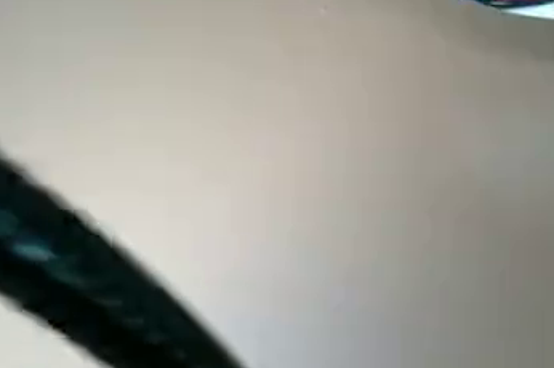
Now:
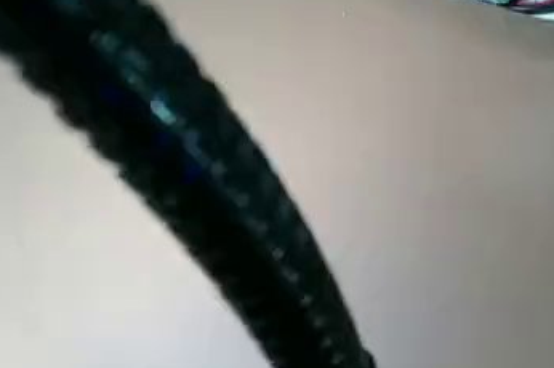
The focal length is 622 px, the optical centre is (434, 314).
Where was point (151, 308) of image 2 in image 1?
hidden
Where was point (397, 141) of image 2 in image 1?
[375, 142]
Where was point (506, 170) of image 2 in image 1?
[480, 171]
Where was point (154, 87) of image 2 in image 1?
moved
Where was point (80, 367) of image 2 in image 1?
out of view
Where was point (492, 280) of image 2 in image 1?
[464, 282]
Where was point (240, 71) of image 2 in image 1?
[222, 70]
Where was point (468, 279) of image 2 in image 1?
[441, 280]
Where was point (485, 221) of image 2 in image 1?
[459, 223]
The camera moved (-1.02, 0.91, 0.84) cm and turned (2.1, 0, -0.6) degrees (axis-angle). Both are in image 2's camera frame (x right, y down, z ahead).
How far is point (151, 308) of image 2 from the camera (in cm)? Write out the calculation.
In image 1: hidden, so can't triangulate
Depth by eye ≈ 25.1 cm
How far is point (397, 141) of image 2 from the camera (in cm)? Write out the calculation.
In image 1: (375, 142)
Lens distortion: small
Corrected for the turn = (375, 142) rotated by (-2.1, 0, 0.6) degrees = (377, 166)
Parallax in y = 166 - 141 = 25 px
Pixels from centre = 166 - 314 = -148 px
Depth = (focal length × move down - pixels from centre × move ahead) / parallax = (622 × 0.91 - (-148) × 0.84) / 25 = (566.02 - (-124.32)) / 25 = 690.34 / 25 = 27.6 cm
